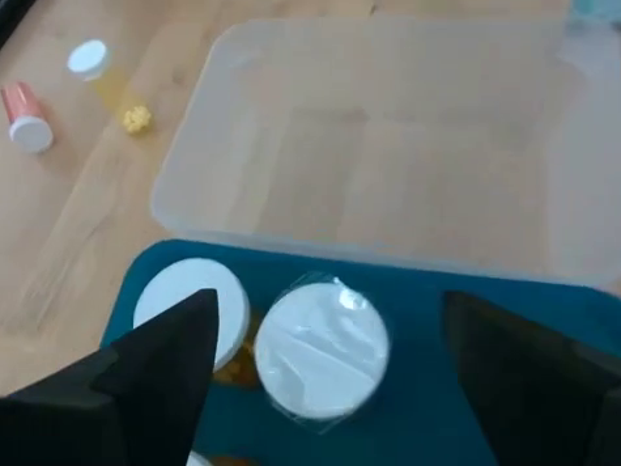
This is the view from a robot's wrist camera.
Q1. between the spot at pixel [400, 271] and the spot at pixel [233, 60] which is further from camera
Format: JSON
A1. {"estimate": "spot at pixel [233, 60]"}

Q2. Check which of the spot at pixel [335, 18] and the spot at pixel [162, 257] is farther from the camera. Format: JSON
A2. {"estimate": "spot at pixel [335, 18]"}

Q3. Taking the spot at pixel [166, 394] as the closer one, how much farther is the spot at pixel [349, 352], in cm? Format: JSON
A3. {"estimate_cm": 6.4}

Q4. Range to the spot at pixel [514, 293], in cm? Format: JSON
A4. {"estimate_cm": 14.3}

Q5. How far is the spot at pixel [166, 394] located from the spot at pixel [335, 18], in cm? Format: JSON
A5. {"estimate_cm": 30.5}

